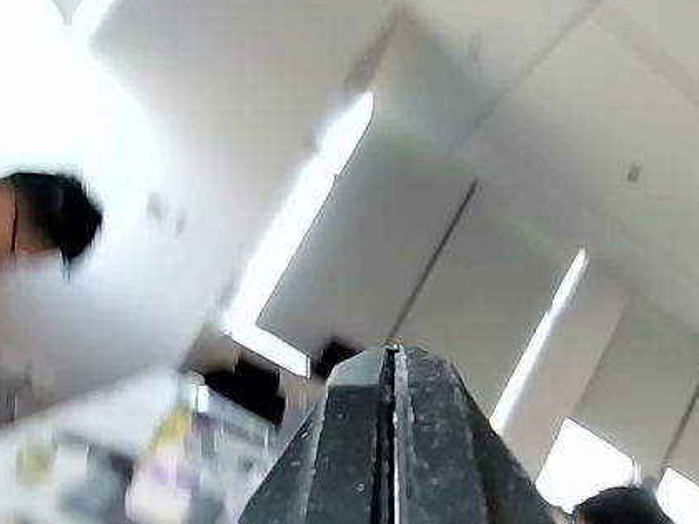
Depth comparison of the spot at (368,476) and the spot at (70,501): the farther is the spot at (70,501).
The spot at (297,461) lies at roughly 6.2 cm from the camera.
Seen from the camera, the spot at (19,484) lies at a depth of 72.6 cm.
